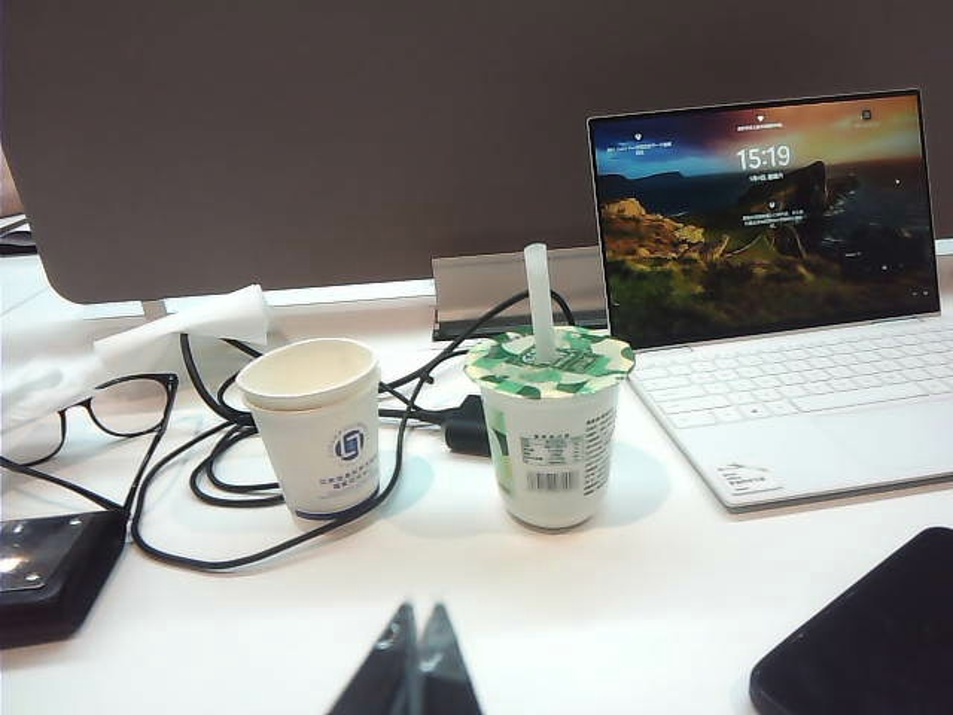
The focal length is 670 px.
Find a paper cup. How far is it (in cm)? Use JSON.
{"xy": [316, 425], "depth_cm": 35.2}
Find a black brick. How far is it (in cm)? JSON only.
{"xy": [45, 572], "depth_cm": 33.7}
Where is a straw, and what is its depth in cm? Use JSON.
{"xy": [541, 306], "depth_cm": 34.2}
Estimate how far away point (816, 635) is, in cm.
28.8
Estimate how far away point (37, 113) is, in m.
0.67
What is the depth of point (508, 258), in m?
0.71
